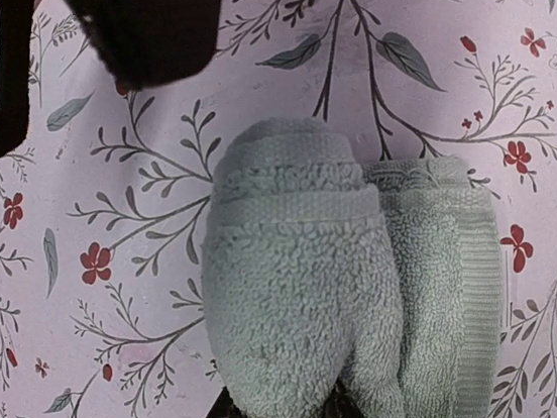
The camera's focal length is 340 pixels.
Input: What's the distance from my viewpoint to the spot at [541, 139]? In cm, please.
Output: It's roughly 10.9 cm from the lens.
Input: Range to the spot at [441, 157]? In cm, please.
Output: Roughly 11.5 cm from the viewpoint.
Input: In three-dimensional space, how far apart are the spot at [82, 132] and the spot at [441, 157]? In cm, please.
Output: Looks like 15.0 cm.
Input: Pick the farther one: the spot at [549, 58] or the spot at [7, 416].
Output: Probably the spot at [7, 416].
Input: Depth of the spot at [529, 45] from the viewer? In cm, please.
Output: About 11.2 cm.
